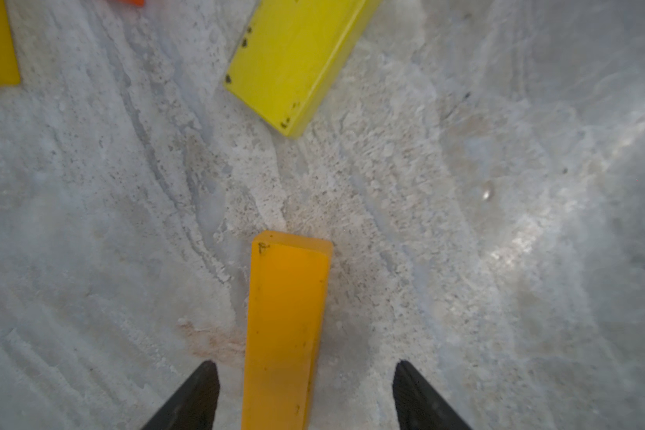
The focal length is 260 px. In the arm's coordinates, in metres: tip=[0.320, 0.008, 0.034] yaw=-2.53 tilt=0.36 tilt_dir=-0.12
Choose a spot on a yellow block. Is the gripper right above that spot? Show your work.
Yellow block: pixel (309, 21)
Where the gripper would land: (313, 356)
Gap right in the picture ≈ -0.002 m
Gap up in the picture ≈ 0.107 m
Picture right, in the arm's axes = (cos(yaw), sin(yaw)) = (cos(-2.53), sin(-2.53)) = (-0.819, -0.574)
Picture up, in the arm's axes = (-sin(yaw), cos(yaw)) = (0.574, -0.819)
Move = gap right * picture right + gap up * picture up = -0.002 * (-0.819, -0.574) + 0.107 * (0.574, -0.819) = (0.063, -0.086) m
Goal = tip + move = (0.320, 0.008) + (0.063, -0.086) = (0.383, -0.078) m
Distance to move = sqrt(0.063^2 + (-0.086)^2) = 0.107 m
Lined up (within 0.02 m)? 0.107 >= 0.02, so no
